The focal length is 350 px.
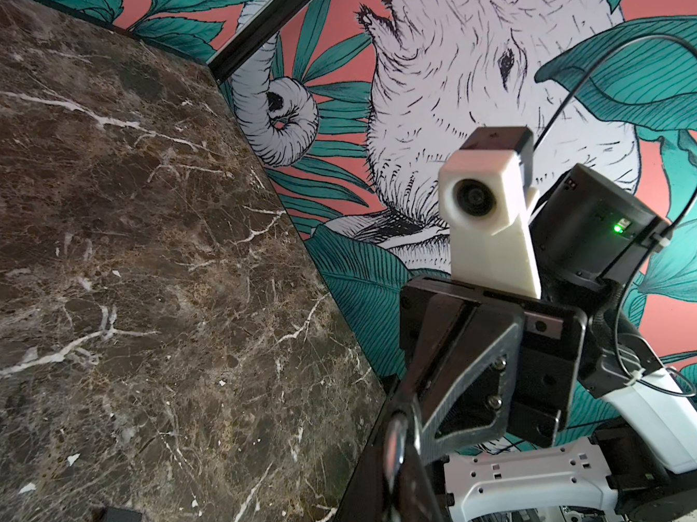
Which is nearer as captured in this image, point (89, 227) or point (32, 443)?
point (32, 443)

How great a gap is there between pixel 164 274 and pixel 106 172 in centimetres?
12.5

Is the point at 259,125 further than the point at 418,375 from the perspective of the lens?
Yes

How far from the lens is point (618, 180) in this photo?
1.805ft

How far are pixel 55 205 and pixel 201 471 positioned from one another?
0.282 m

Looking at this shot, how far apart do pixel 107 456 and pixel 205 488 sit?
0.316 ft

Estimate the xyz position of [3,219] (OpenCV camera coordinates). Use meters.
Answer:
(-0.291, -0.032, 0.335)

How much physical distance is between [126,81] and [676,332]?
96.9cm

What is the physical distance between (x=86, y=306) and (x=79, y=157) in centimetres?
16.5

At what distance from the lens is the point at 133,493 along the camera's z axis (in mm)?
319

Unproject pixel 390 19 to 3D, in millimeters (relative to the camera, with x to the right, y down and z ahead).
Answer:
(81, -416, 642)

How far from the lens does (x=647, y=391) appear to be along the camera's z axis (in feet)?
0.859

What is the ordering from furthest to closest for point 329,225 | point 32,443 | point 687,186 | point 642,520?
point 329,225 > point 687,186 > point 642,520 > point 32,443

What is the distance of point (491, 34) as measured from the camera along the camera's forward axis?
583 mm

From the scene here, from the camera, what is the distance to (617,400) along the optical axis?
0.269 metres

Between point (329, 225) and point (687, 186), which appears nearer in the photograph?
point (687, 186)

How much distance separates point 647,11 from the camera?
0.492 metres

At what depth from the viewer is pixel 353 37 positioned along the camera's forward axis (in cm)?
67.4

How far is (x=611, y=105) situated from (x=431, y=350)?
61.3 centimetres

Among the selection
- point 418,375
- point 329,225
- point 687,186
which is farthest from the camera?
point 329,225

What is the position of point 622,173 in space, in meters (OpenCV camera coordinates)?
(0.469, -0.140, 0.546)

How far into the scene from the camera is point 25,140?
0.380m

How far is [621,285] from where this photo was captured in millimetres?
219
